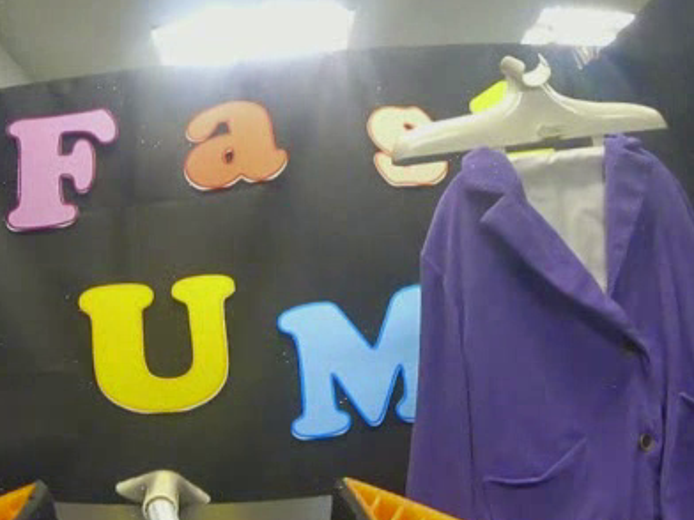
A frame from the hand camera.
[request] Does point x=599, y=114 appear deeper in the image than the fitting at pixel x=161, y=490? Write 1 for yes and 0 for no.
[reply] 1
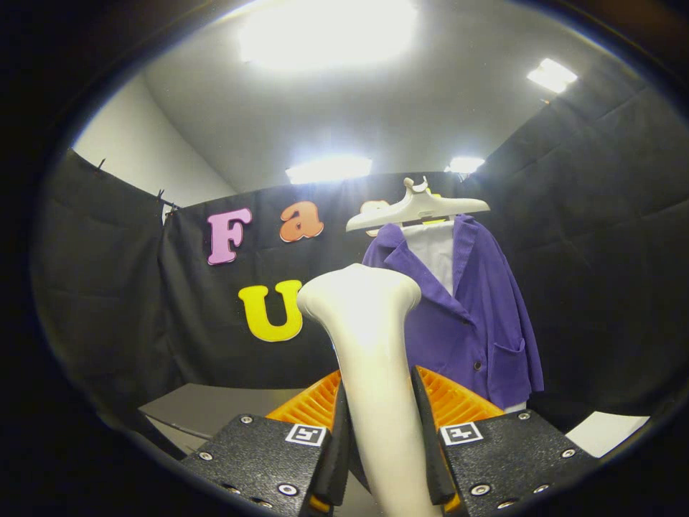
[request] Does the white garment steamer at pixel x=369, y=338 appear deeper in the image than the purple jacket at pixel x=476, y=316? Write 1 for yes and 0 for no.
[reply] 0
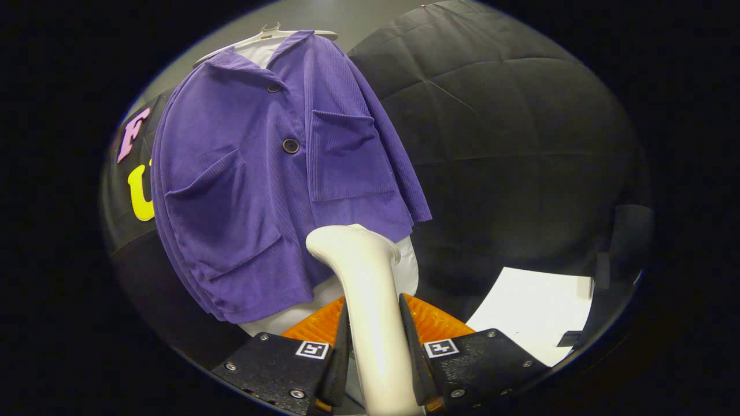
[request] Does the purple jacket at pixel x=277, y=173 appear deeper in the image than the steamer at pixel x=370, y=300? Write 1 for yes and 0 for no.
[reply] 1
